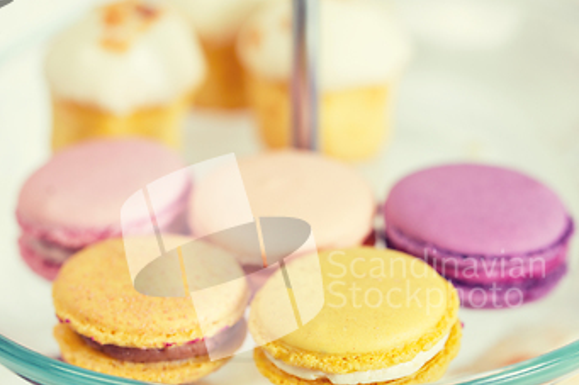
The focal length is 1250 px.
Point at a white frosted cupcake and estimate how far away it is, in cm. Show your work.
Position in the image: (342, 72)
Edge pixels: (238, 43), (393, 90)
Span in the image = √((393 - 238)² + (90 - 43)²) = 162 px
Physical span ≈ 4.5 cm
Distance = focal length × physical span / span in the image = 1250 × 4.5 / 162 = 34.7 cm
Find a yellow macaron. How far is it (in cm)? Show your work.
Position in the image: (357, 323)
Edge pixels: (250, 329), (455, 314)
Span in the image = √((455 - 250)² + (329 - 314)²) = 206 px
Physical span ≈ 4.1 cm
Distance = focal length × physical span / span in the image = 1250 × 4.1 / 206 = 24.9 cm
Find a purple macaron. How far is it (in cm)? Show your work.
Position in the image: (483, 231)
Edge pixels: (387, 197), (566, 263)
Span in the image = √((566 - 387)² + (263 - 197)²) = 191 px
Physical span ≈ 4.2 cm
Distance = focal length × physical span / span in the image = 1250 × 4.2 / 191 = 27.5 cm
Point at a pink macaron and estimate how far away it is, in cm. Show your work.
Position in the image: (95, 199)
Edge pixels: (19, 238), (182, 161)
Span in the image = √((182 - 19)² + (238 - 161)²) = 180 px
Physical span ≈ 4.2 cm
Distance = focal length × physical span / span in the image = 1250 × 4.2 / 180 = 29.2 cm
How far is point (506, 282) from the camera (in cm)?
27.3
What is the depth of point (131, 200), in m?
0.29
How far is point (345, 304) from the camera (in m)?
0.25
